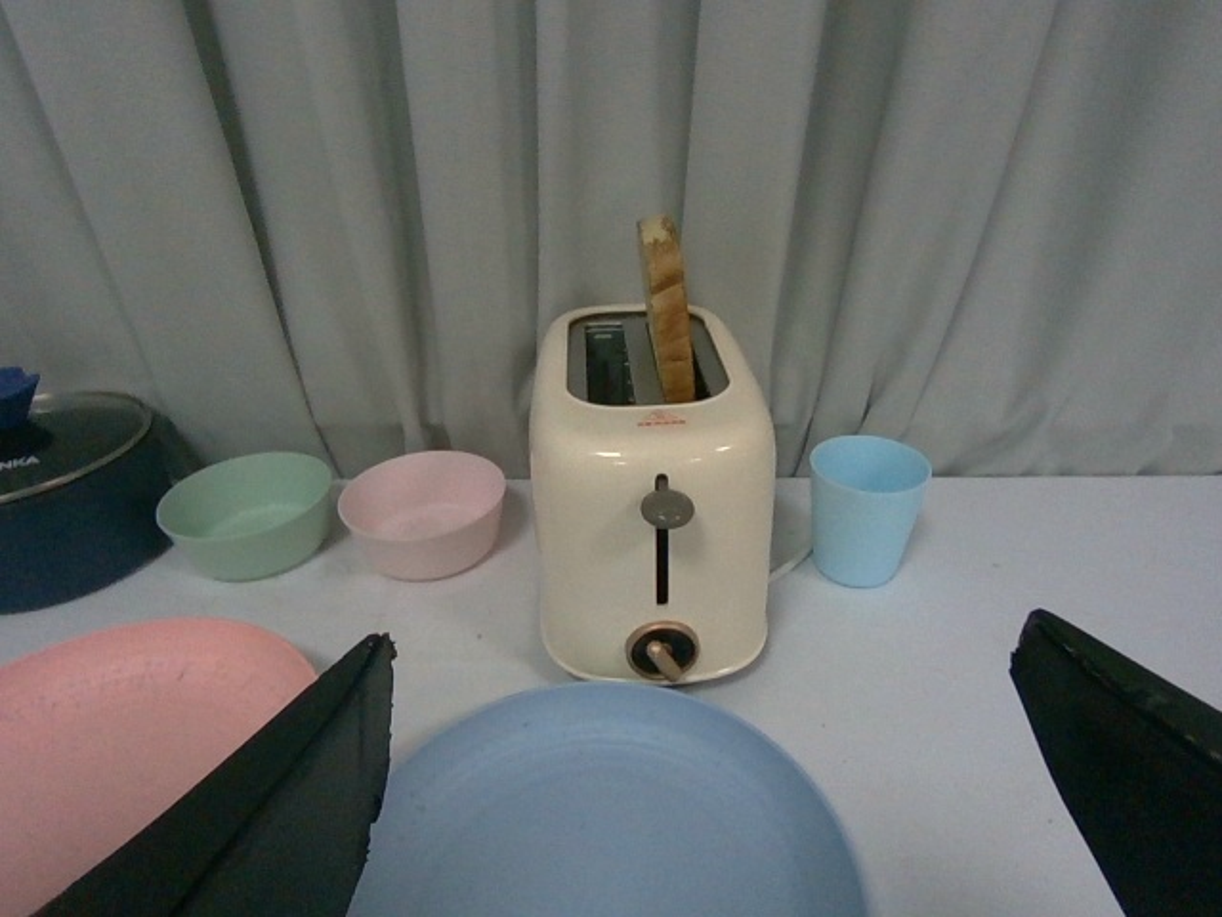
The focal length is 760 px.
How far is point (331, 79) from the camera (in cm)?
45.0
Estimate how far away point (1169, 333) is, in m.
0.535
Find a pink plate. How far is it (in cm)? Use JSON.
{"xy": [121, 717], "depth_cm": 41.6}
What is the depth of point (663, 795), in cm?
36.6
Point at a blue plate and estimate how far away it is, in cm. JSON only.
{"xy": [592, 801], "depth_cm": 36.4}
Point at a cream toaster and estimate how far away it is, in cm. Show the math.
Pixel: (652, 488)
Edge pixels: (533, 494), (772, 494)
Size in the image = 772 - 533 = 239 px
Physical size ≈ 12.0 cm
Distance = focal length * physical size / size in the image = 760 * 12.0 / 239 = 38.2 cm
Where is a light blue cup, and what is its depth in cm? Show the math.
Pixel: (846, 545)
Edge pixels: (870, 436), (870, 585)
Size in the image = 585 - 436 = 149 px
Physical size ≈ 10.0 cm
Distance = focal length * physical size / size in the image = 760 * 10.0 / 149 = 51.0 cm
